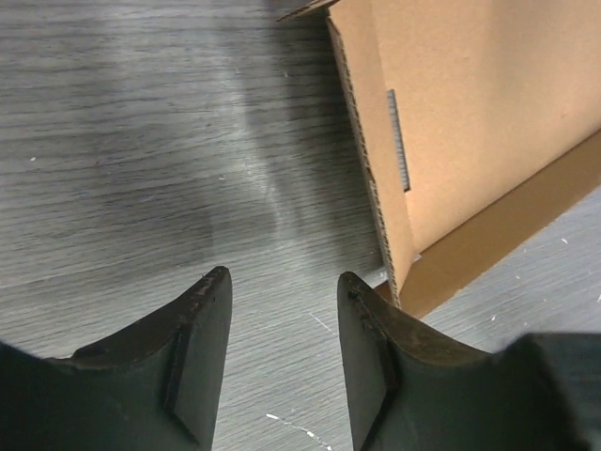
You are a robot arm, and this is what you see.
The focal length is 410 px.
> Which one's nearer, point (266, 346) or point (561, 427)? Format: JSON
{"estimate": "point (561, 427)"}
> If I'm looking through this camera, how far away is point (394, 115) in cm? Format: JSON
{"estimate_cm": 17.3}
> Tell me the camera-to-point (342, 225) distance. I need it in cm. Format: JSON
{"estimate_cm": 18.4}
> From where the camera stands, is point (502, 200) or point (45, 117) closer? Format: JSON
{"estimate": "point (45, 117)"}
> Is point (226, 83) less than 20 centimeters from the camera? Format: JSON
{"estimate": true}
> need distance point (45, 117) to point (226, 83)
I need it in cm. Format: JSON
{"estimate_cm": 5.5}
